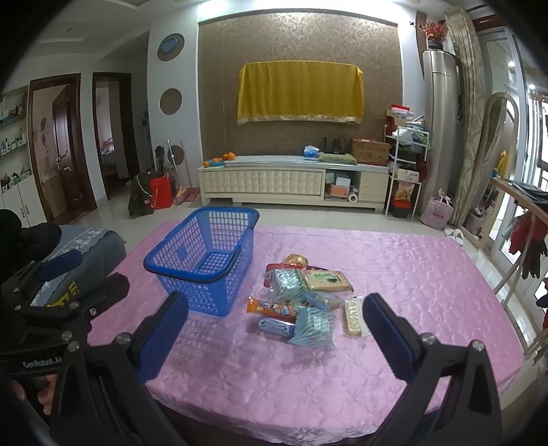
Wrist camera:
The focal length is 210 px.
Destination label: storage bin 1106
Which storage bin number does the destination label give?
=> The destination label gives storage bin 1106.
What's the camera depth reading for point column 185, row 178?
=> around 2131 millimetres
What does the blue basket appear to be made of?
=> The blue basket appears to be made of plastic.
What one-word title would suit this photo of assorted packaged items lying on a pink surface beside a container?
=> Groceries
Find the real distance, not the image one, between the empty blue plastic basket @ column 206, row 260 and the spot @ column 272, row 308.
=> around 250 millimetres
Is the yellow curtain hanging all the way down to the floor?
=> No, the yellow curtain stops well above the floor.
